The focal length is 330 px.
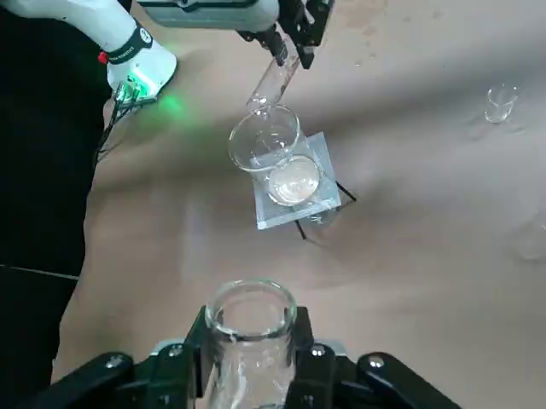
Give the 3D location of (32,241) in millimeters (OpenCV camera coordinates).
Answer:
(-564, 84, 766)

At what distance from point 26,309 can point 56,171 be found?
0.335 m

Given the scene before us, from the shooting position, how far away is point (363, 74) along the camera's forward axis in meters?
0.666

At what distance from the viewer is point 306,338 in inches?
4.64

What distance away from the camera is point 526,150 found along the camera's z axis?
1.621 ft

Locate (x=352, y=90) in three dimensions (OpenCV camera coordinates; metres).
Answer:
(0.158, -0.232, 0.663)

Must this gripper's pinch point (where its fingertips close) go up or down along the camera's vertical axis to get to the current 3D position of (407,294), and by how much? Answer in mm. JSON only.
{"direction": "down", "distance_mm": 78}

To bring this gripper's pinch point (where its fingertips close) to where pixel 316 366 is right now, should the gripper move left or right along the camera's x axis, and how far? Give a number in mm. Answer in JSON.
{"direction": "right", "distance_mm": 21}

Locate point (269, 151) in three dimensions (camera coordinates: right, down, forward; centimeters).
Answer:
(-0.6, -6.6, 39.8)

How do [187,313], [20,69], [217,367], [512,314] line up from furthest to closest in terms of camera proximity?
[20,69] > [187,313] > [512,314] > [217,367]

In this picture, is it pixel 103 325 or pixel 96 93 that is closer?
pixel 103 325

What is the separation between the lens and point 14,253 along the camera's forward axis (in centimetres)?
73.5

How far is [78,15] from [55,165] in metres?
0.358

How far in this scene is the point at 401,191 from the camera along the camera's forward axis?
21.64 inches

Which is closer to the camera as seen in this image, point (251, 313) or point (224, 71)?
point (251, 313)

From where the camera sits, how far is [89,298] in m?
0.752

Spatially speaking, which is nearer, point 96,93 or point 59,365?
point 59,365

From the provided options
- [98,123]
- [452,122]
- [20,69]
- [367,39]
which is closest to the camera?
[452,122]

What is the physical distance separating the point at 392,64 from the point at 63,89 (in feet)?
2.714

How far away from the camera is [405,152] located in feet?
1.875

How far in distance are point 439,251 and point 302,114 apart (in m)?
0.379

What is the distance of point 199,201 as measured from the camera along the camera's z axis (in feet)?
2.373

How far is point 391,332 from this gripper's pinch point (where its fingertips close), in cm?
39.5

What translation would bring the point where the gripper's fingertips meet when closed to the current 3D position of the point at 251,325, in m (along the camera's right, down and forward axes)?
(-0.001, -0.005, -0.019)

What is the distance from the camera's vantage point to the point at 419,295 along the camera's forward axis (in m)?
0.484

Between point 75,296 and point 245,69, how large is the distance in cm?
68.2

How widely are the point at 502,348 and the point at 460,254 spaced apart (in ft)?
0.426
